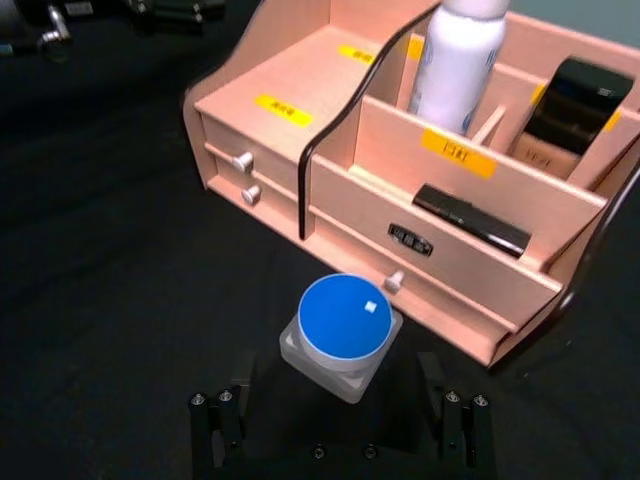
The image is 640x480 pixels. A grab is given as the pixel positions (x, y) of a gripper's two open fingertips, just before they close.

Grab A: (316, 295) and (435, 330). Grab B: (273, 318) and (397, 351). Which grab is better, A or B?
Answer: B

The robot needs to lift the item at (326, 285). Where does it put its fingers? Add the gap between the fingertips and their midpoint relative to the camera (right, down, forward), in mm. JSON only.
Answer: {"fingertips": [[267, 322], [401, 349]], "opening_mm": 85, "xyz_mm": [10, 60, 246]}

